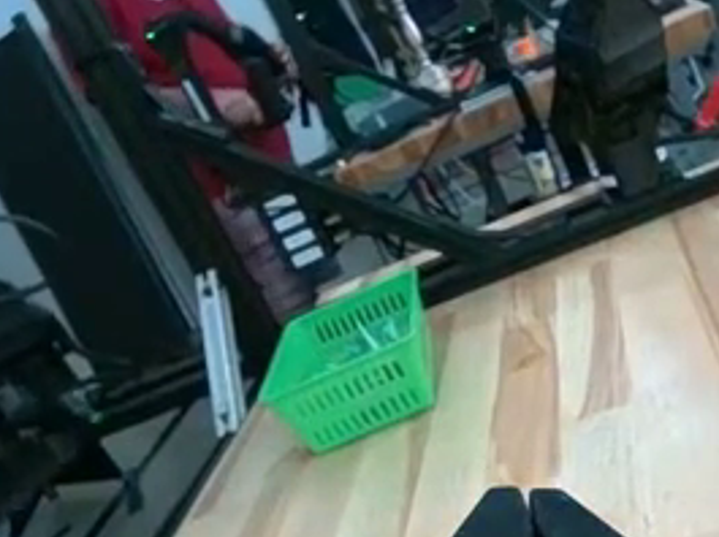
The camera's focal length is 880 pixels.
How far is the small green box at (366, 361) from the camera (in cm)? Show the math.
Actual size ≈ 11.3 cm
Opposite edges: (268, 403), (428, 335)
Size in pixels = √((428 − 268)² + (403 − 335)²) = 174 px
Depth = focal length × actual size / size in pixels = 880 × 11.3 / 174 = 57.1 cm
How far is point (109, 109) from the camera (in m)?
0.710
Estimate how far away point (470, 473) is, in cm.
49.1
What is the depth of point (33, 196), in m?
3.736
